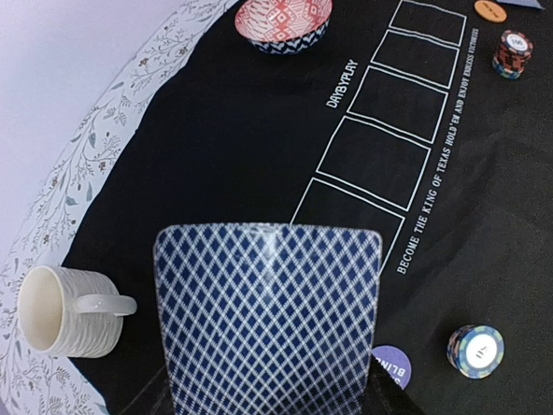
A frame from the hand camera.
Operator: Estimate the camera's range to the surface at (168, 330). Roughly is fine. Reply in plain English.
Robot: The estimated depth of the surface at (168, 330) from the camera is 7 cm.
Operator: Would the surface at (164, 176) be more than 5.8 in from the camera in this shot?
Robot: yes
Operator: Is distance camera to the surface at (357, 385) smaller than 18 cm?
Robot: yes
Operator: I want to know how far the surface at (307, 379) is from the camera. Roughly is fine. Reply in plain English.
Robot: The surface at (307, 379) appears at a camera distance of 8 cm.
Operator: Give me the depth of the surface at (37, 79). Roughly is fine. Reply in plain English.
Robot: From the viewpoint of this photo, the surface at (37, 79) is 34 cm away.
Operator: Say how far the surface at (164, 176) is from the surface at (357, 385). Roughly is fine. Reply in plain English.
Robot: The Euclidean distance from the surface at (164, 176) to the surface at (357, 385) measures 33 cm.
